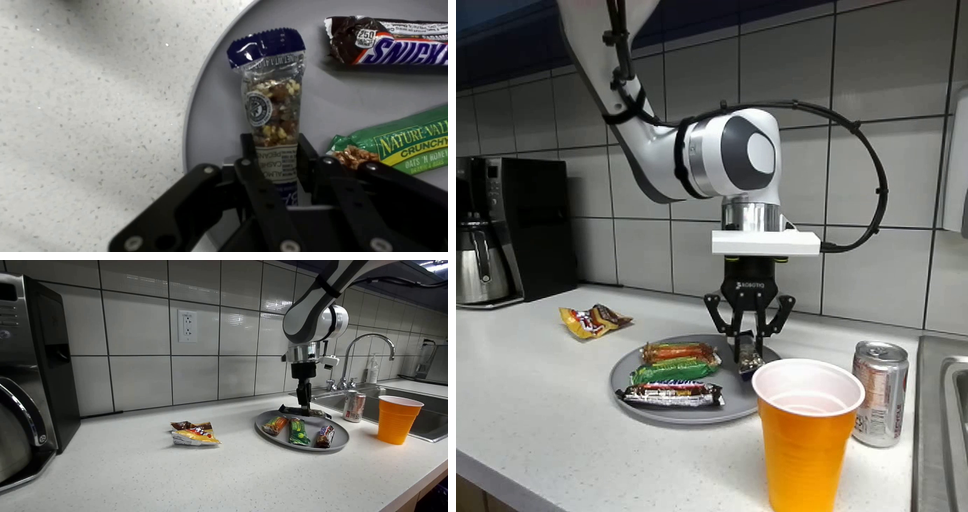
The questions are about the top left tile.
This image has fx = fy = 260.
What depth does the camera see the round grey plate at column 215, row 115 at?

0.188 m

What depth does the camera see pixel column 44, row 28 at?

0.181 m

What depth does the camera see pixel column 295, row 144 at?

0.154 m

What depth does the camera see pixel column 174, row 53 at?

0.188 m

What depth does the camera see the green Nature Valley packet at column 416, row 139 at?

0.175 m

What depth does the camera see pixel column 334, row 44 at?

0.173 m

